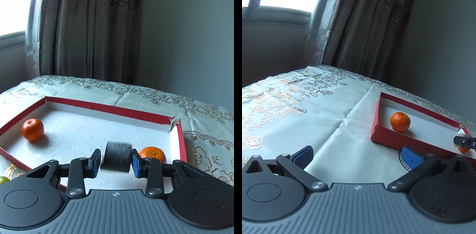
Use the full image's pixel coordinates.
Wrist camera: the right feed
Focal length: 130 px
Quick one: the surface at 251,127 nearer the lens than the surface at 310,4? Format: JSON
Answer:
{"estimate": true}
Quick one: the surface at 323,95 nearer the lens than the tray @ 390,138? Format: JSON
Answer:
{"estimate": false}
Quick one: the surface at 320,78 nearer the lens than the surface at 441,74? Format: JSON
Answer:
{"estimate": true}
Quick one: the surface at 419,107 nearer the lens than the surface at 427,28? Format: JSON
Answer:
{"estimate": true}
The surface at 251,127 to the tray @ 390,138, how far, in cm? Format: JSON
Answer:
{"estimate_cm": 23.2}
